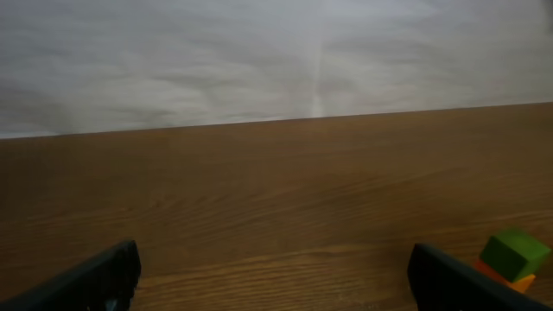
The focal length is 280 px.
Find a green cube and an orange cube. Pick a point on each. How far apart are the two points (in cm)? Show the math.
Green cube: at (515, 254), depth ≈ 20.8 cm
Orange cube: at (524, 282), depth ≈ 21.9 cm
Offset across the image ≈ 3.1 cm
Depth offset = 21.9 − 20.8 = 1.1 cm
Straight-line distance = √(offset across the image² + depth offset²) = √(3.1² + 1.1²) = 3.3 cm
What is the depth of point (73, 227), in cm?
35.0
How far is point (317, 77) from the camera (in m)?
0.63
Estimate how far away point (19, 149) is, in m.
0.52
